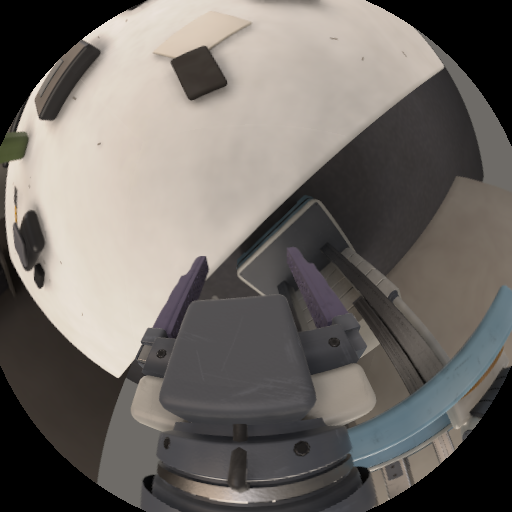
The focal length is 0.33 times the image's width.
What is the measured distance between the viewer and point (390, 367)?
69.5cm

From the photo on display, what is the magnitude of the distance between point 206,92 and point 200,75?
0.028m

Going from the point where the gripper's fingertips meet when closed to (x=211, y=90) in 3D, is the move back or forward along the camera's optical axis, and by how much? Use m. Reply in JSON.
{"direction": "back", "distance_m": 0.043}

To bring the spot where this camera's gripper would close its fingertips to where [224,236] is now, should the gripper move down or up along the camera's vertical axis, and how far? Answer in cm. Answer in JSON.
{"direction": "up", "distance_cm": 2.9}

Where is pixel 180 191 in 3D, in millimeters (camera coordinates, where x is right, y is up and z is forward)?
(-95, 81, 186)

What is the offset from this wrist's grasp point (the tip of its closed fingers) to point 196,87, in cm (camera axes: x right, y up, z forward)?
(-6.1, 20.2, -5.2)

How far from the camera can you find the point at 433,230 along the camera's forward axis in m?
0.931

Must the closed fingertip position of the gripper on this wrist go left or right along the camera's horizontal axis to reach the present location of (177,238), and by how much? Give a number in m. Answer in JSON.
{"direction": "left", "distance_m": 0.098}

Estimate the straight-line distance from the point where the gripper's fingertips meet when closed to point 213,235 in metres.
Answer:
0.072

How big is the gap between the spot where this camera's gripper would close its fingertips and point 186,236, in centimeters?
9.9

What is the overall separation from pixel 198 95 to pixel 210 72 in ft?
0.118

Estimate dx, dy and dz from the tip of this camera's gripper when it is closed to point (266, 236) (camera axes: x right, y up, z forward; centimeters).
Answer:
(6.2, 10.0, 66.3)

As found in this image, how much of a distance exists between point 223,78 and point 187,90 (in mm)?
45

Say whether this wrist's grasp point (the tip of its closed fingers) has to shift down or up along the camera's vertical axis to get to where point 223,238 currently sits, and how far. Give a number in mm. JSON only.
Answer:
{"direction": "up", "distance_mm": 26}

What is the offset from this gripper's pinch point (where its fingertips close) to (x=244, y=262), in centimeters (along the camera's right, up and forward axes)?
(-4.8, -2.9, 65.8)

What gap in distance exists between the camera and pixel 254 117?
0.153 meters

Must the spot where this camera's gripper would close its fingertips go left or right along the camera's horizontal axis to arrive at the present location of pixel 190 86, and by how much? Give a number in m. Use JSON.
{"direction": "left", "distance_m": 0.069}

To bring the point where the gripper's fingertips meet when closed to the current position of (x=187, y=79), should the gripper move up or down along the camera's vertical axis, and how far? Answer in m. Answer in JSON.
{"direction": "up", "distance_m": 0.215}

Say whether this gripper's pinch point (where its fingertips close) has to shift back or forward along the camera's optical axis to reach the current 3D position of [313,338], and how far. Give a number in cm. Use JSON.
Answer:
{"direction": "back", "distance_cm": 11.2}

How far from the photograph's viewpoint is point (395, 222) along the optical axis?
991 mm
